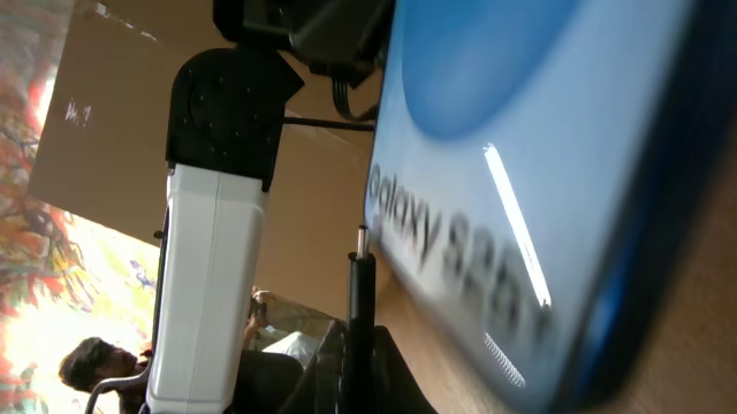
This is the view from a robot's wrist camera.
Give me the range from the camera to the surface at (89, 247). No need to be exact. Answer in a sentence.
Answer: It's about 89 in away.
What's the camera's distance to the surface at (51, 343)? No need to be exact. Answer in a sentence.
Answer: I'd estimate 95 in.
Distance of the surface at (76, 29) from the lens? No need to be exact. Answer in a sentence.
Answer: It's about 25 in away.
